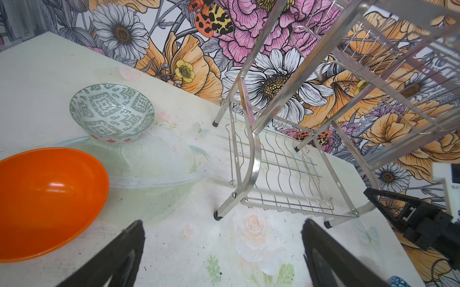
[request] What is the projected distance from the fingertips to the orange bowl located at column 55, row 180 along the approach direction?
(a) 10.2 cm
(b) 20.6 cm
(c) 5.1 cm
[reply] (a) 10.2 cm
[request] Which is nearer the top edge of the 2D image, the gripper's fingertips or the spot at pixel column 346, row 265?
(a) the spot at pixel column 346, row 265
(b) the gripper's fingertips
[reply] (b) the gripper's fingertips
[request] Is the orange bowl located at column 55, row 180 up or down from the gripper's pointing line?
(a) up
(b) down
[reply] (b) down
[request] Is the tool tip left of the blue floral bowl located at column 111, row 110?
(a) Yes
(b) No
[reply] (b) No
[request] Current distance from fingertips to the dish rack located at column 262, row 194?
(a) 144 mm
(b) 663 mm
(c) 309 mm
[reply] (c) 309 mm
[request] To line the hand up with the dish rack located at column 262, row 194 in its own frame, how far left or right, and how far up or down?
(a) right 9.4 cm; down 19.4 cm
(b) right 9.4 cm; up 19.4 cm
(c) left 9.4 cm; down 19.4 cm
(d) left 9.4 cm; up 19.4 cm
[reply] (a) right 9.4 cm; down 19.4 cm
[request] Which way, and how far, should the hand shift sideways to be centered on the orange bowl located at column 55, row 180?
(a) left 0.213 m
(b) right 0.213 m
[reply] (a) left 0.213 m
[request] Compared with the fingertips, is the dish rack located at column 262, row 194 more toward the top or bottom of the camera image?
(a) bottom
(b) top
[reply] (b) top
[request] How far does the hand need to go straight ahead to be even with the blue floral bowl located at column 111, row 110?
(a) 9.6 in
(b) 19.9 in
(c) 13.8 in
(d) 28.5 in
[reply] (a) 9.6 in
